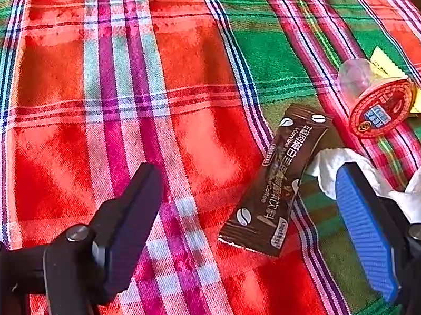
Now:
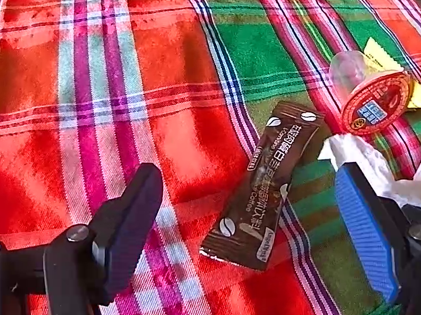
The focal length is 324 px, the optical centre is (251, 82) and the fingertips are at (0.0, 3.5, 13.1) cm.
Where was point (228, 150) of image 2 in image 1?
[244, 147]
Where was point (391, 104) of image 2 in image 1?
[395, 109]
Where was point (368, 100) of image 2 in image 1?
[374, 105]
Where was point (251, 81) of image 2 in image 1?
[265, 84]
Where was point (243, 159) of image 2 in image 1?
[257, 155]
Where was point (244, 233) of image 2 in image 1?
[259, 222]
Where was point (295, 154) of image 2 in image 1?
[306, 152]
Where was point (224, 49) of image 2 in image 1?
[240, 53]
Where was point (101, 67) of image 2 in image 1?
[126, 66]
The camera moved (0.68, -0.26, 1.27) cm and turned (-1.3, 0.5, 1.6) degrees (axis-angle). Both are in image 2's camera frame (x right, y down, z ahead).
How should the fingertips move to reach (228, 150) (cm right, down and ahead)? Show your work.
In image 1: (244, 147)
Lens distortion: small
Corrected for the turn = (244, 147) rotated by (1.3, -0.5, -1.6) degrees = (243, 140)
Disparity in x = 243 − 228 = 15 px
Pixels from centre = 243 − 251 = -8 px
Depth = (focal length × move right − pixels from centre × move ahead) ÷ disparity = (324 × 0.68 − (-8) × 1.27) ÷ 15 = (220.32 − (-10.16)) ÷ 15 = 230.48 ÷ 15 = 15.4 cm
Right of the camera = (x − centre x) × depth ÷ focal length = (228 − 251) × 15.4 ÷ 324 = -1.1 cm
Down from the camera = (y − centre y) × depth ÷ focal length = (150 − 82) × 15.4 ÷ 324 = 3.2 cm
From the fingertips = (right, down, depth) − fingertips = (-1.1, 3.2, 15.4) − (0.0, 3.5, 13.1) = (-1.1, -0.3, 2.3) cm
Between the fingers? no
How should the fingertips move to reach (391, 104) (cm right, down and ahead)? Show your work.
In image 1: (395, 109)
Lens distortion: too large to triangulate
Depth ≈ 17.0 cm
Right of the camera ≈ 7.8 cm
Down from the camera ≈ 1.3 cm
From the fingertips = (right, down, depth) − fingertips = (7.8, 1.3, 17.0) − (0.0, 3.5, 13.1) = (7.8, -2.2, 3.9) cm
Between the fingers? no
